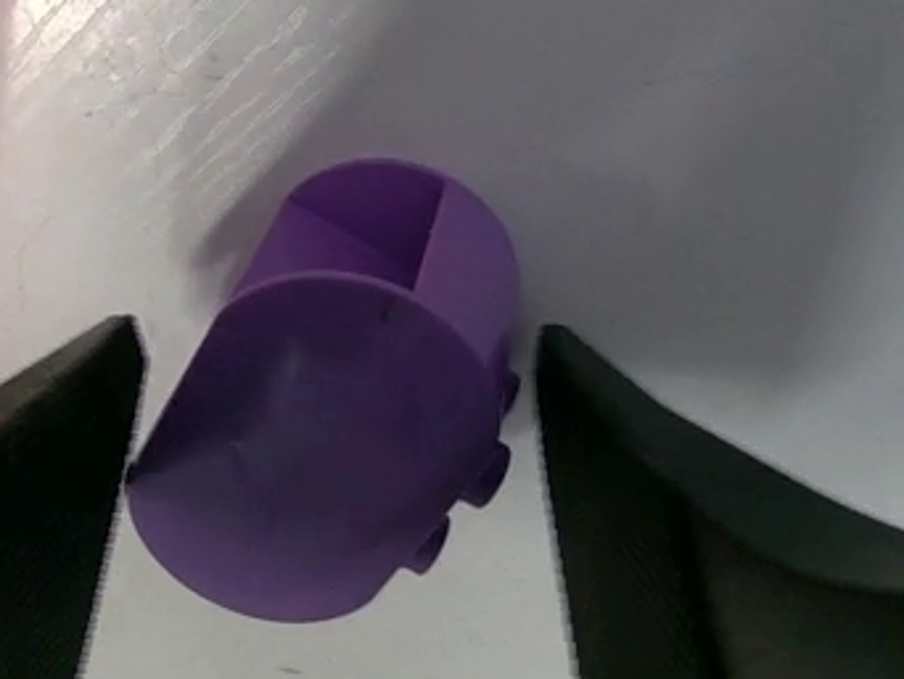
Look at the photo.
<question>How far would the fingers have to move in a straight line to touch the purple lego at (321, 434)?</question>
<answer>2.5 centimeters.</answer>
